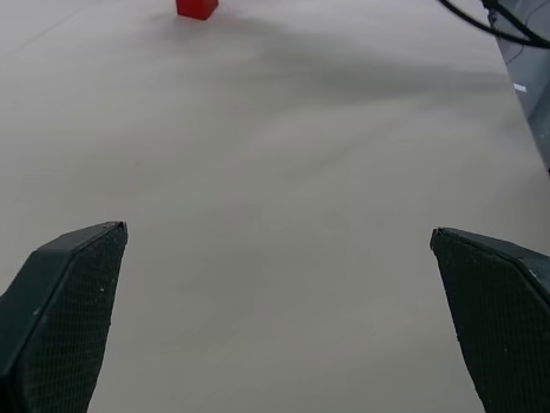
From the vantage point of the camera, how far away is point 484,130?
0.336 metres

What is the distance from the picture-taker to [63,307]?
66 millimetres

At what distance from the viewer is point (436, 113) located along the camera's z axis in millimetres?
344

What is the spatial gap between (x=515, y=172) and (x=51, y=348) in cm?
30.2

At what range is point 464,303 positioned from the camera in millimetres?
90

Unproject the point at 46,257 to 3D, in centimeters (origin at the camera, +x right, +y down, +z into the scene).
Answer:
(-3.6, 0.8, 7.2)

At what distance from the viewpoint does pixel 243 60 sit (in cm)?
38.2

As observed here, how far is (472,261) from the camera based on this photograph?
3.43 inches

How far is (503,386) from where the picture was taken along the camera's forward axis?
0.075 m

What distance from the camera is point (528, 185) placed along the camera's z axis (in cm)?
29.0

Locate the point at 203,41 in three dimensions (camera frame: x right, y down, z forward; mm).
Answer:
(-63, -145, 406)

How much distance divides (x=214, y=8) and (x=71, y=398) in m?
0.450

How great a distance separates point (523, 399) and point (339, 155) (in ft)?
0.755

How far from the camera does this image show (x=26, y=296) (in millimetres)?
63

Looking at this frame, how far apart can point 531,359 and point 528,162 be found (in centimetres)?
28.0

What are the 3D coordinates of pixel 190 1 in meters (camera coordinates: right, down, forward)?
(-0.079, -0.192, 0.433)

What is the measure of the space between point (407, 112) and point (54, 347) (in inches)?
12.48
